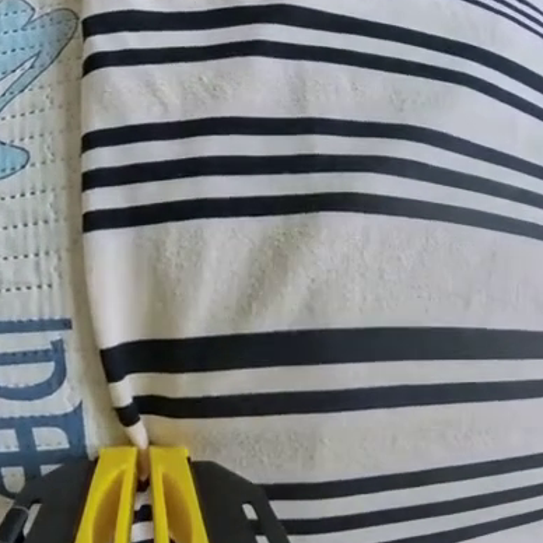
Query: Distance of the surface at 4,461 from the lens in centimetres? A rough figure will do. Answer in a sentence.
Result: I'd estimate 15 centimeters.
Query: Compare the depth of the surface at 490,333 and the surface at 90,381. Which is farther? Answer in a sentence.
Result: That's the surface at 490,333.
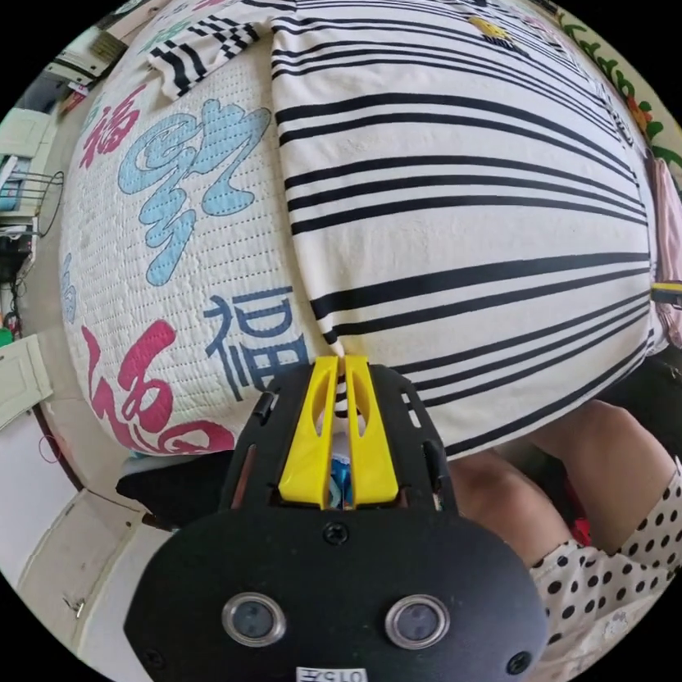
Query: Distance of the surface at 301,216 from the lens in centimetres? A rough figure will do. Answer in a sentence.
Result: I'd estimate 17 centimeters.
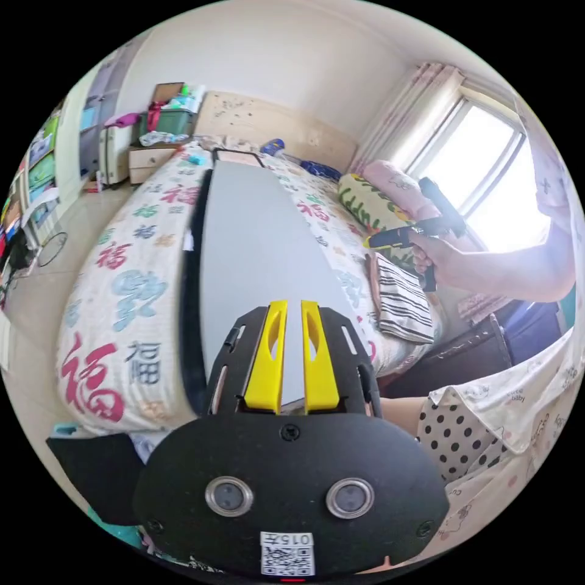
Query: Distance of the surface at 224,334 from the lens in centimetres? A rough figure will do. Answer in a sentence.
Result: I'd estimate 41 centimeters.
